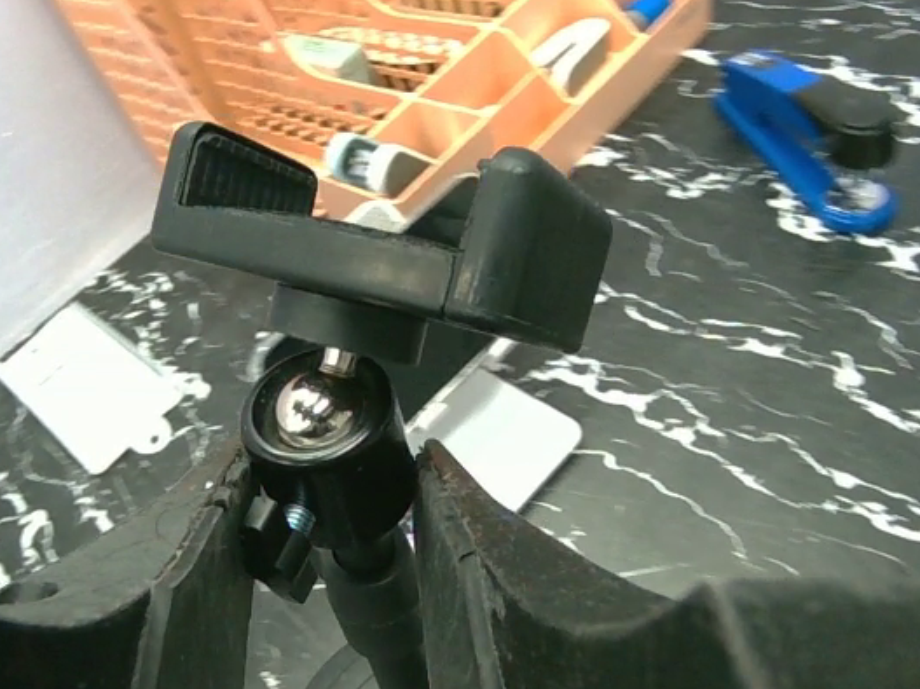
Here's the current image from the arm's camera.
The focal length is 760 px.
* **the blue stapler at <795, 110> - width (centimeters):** 6.2
